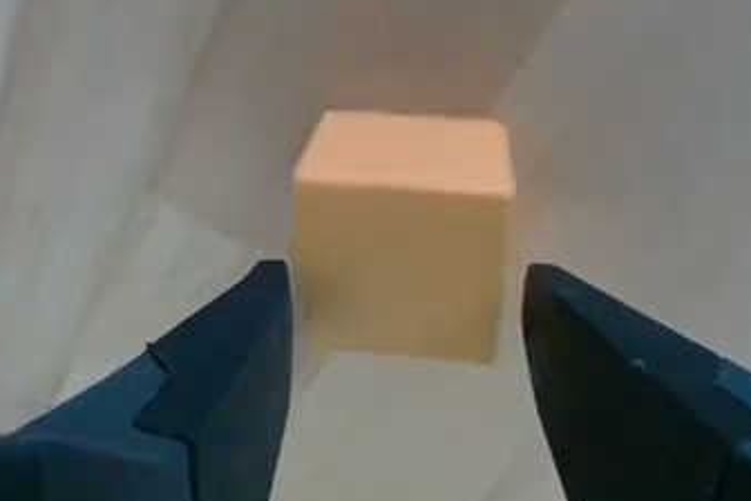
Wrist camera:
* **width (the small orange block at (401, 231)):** 2.9 cm.
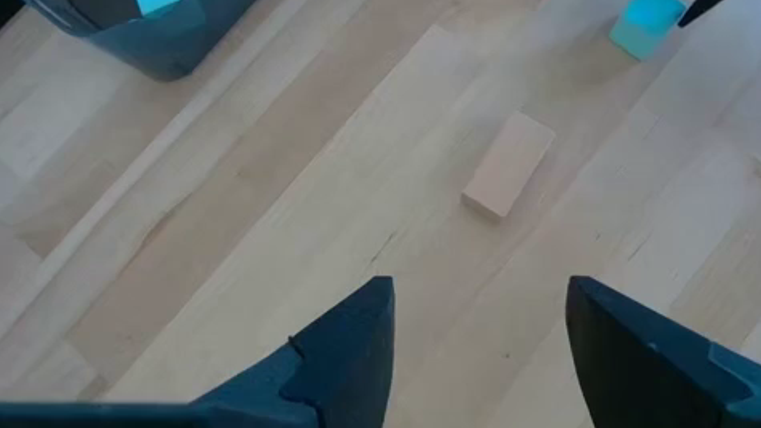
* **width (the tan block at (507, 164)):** 3.1 cm.
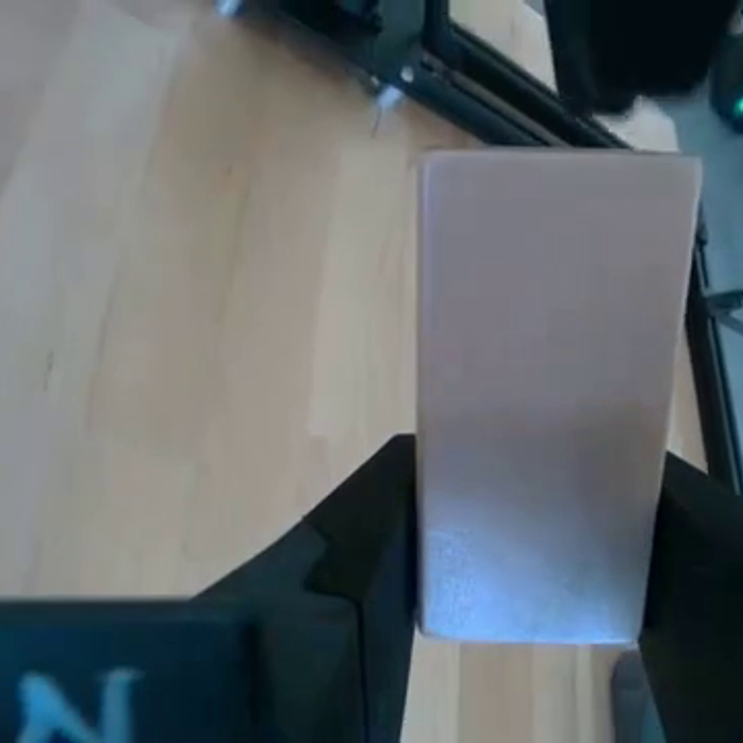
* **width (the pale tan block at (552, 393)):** 2.8 cm.
